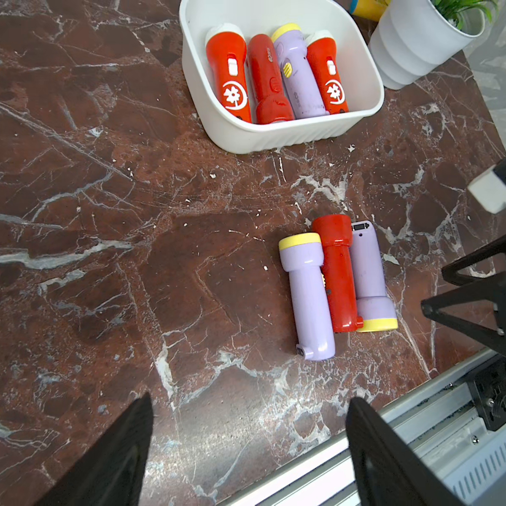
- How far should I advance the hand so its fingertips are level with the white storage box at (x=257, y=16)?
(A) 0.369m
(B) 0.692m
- (A) 0.369m
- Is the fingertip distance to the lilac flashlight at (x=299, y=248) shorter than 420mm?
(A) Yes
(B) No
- (A) Yes
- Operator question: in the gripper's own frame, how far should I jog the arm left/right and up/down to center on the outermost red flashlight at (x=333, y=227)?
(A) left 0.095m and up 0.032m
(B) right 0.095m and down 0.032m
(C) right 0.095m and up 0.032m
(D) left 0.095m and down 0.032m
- (B) right 0.095m and down 0.032m
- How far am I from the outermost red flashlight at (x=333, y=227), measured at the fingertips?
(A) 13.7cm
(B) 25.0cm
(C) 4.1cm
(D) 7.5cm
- (B) 25.0cm
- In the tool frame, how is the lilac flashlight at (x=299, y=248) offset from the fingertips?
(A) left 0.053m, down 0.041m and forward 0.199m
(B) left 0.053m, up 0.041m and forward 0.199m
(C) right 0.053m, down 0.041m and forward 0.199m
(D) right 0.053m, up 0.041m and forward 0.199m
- (C) right 0.053m, down 0.041m and forward 0.199m
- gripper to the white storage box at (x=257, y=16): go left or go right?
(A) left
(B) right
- (B) right
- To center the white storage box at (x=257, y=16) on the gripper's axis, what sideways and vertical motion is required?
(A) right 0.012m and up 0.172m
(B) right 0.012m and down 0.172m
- (A) right 0.012m and up 0.172m
